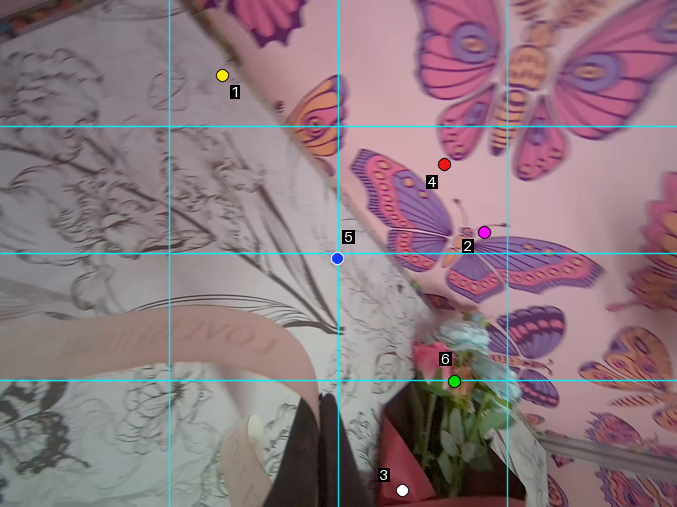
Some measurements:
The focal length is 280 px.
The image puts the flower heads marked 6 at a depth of 42.7cm.
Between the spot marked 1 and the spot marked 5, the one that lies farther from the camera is the spot marked 5.
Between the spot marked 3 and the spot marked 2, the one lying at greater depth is the spot marked 2.
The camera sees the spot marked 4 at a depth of 32.8cm.
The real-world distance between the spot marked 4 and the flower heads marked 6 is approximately 28.7cm.
